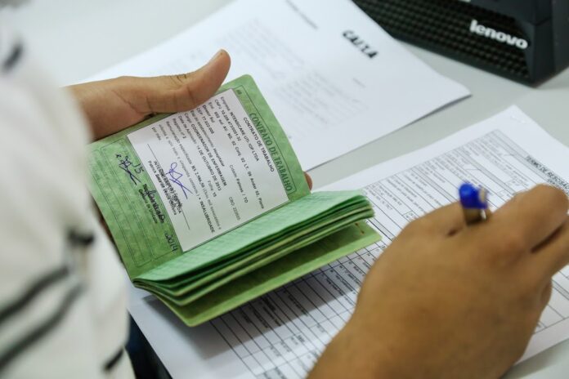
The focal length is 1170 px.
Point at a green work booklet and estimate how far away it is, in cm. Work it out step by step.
Position in the image: (219, 206)
Edge pixels: (91, 174), (376, 240)
Span in pixels = √((376 - 91)² + (240 - 174)²) = 293 px
Actual span ≈ 21.5 cm
Depth = focal length · actual span / span in pixels = 1170 · 21.5 / 293 = 85.9 cm
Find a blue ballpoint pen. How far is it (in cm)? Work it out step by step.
Position in the image: (473, 203)
Edge pixels: (468, 183), (479, 221)
Span in pixels = √((479 - 468)² + (221 - 183)²) = 40 px
Actual span ≈ 2.5 cm
Depth = focal length · actual span / span in pixels = 1170 · 2.5 / 40 = 73.1 cm
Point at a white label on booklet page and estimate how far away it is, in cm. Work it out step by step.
Position in the image: (208, 170)
Edge pixels: (171, 116), (244, 220)
Span in pixels = √((244 - 171)² + (220 - 116)²) = 127 px
Actual span ≈ 9.5 cm
Depth = focal length · actual span / span in pixels = 1170 · 9.5 / 127 = 87.5 cm
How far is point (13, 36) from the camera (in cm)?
58.2
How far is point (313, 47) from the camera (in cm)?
112.8
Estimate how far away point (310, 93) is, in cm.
108.0
